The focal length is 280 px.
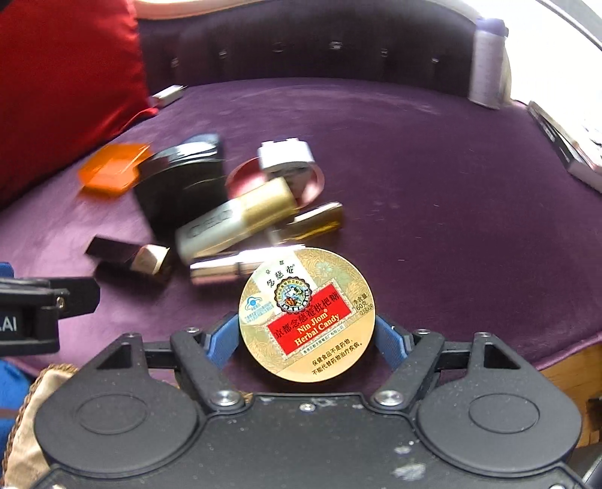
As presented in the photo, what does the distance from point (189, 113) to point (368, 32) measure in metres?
0.325

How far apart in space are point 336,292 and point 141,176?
13.8 centimetres

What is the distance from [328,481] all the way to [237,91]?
45.1 cm

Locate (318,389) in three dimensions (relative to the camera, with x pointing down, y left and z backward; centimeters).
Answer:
(7.7, -0.5, -14.2)

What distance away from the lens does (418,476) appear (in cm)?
3.3

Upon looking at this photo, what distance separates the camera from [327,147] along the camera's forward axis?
0.883 ft

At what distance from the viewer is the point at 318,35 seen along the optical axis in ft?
1.228

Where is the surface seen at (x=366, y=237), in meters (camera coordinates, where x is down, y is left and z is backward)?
(-0.008, -0.040, -0.201)

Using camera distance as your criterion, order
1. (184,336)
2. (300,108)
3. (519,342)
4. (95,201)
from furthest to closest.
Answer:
(300,108) > (95,201) > (519,342) > (184,336)

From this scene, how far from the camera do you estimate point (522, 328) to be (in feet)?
0.521

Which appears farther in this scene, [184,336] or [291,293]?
[291,293]

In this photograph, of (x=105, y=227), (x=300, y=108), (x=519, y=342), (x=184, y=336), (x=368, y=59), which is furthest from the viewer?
(x=368, y=59)

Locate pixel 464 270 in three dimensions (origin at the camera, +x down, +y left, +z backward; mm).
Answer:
(15, -114, -186)

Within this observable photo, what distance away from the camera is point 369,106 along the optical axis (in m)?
0.337

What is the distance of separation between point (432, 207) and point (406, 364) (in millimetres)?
182

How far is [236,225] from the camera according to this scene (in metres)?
0.174

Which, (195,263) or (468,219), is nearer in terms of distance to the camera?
(195,263)

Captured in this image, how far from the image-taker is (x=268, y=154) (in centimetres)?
19.9

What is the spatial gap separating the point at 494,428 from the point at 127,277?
0.724ft

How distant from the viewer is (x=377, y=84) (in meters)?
0.402

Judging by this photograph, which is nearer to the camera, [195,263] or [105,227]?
[195,263]

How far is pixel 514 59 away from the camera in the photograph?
412 millimetres
